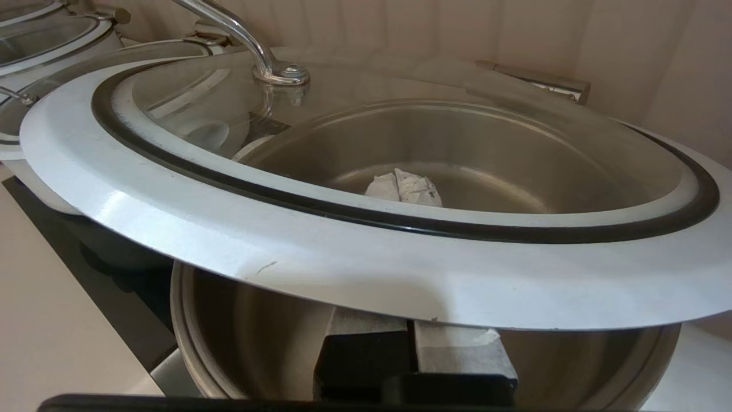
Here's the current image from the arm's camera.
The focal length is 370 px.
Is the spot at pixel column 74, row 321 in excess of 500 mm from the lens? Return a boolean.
false
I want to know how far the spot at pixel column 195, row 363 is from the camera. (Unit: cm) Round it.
19
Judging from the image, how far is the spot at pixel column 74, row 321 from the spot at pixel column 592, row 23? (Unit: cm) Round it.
56
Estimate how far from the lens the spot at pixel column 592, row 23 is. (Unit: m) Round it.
0.32
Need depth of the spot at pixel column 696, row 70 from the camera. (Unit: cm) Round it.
29
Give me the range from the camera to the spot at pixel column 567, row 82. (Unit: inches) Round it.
14
